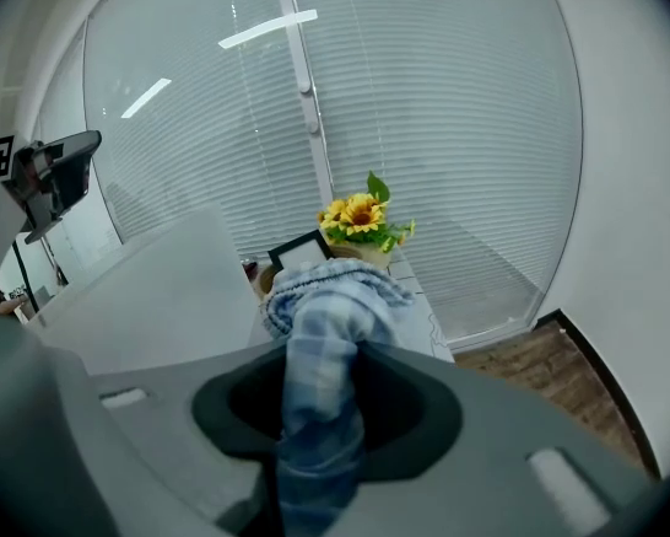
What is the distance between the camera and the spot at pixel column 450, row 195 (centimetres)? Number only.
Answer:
48.8
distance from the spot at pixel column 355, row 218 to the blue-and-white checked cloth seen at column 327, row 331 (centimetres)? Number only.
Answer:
30.9
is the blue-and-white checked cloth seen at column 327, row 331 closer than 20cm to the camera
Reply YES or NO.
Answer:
YES
